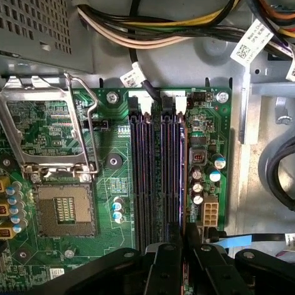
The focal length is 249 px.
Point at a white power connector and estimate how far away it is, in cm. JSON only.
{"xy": [209, 210], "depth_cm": 17.4}
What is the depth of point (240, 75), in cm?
16.9
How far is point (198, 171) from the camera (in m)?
0.163
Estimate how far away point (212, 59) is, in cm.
16.7
